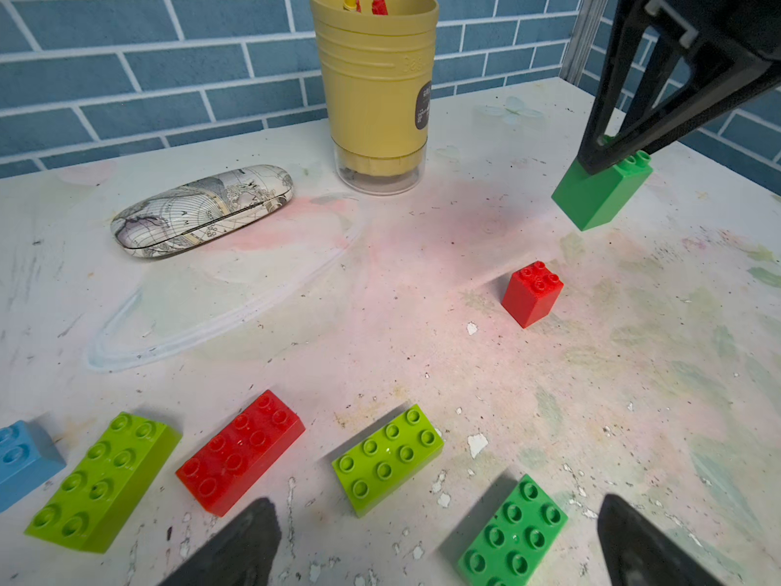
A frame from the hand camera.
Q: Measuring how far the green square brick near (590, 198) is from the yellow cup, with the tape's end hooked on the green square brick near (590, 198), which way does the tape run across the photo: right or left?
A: Left
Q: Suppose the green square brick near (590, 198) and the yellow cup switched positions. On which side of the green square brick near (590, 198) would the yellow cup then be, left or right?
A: Right
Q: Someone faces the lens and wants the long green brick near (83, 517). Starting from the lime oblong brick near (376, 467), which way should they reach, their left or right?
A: Right
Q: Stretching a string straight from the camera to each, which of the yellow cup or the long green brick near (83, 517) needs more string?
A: The yellow cup
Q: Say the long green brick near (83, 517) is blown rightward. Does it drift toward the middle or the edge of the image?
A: The middle
